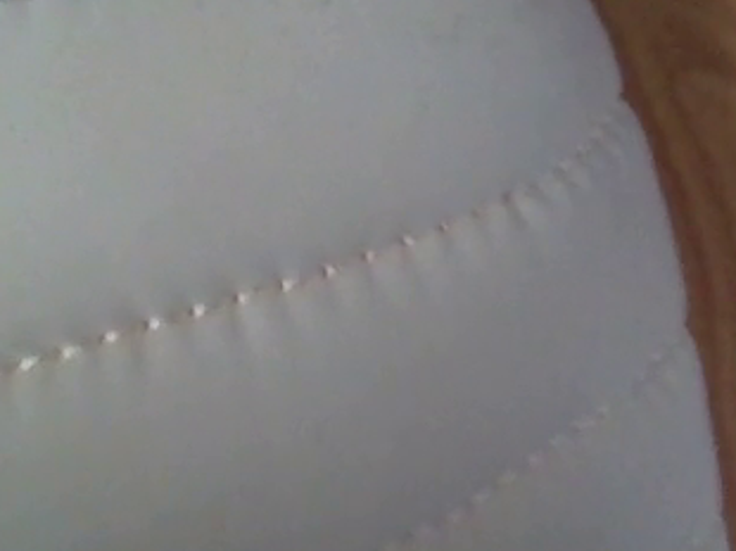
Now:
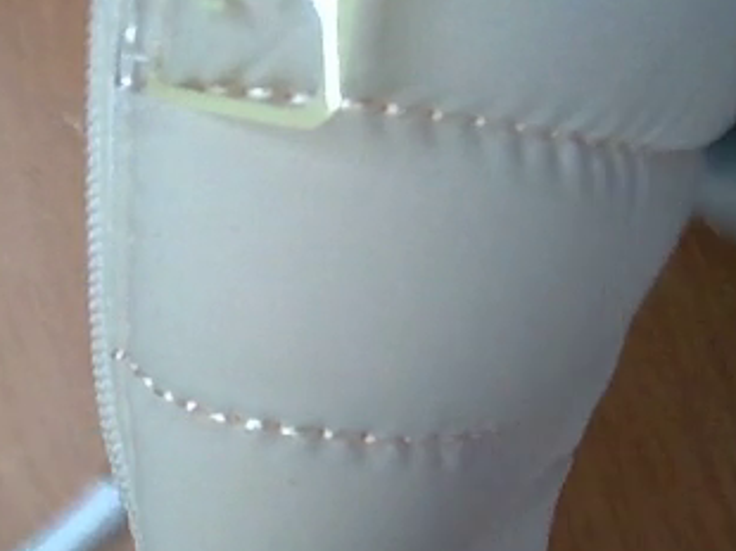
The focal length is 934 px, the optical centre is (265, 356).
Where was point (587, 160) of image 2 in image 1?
moved
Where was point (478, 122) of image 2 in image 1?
moved
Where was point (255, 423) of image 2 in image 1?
moved
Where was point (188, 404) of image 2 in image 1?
moved
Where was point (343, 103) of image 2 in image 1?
moved
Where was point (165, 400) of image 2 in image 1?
moved
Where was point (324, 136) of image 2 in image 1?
moved
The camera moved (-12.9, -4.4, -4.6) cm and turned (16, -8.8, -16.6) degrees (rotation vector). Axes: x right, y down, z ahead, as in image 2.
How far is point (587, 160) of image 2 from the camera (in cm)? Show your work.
Same point in image 1: it moved, so can't triangulate
Estimated depth ≈ 6.7 cm
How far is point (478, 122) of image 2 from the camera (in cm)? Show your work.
Same point in image 1: it moved, so can't triangulate
Estimated depth ≈ 6.2 cm
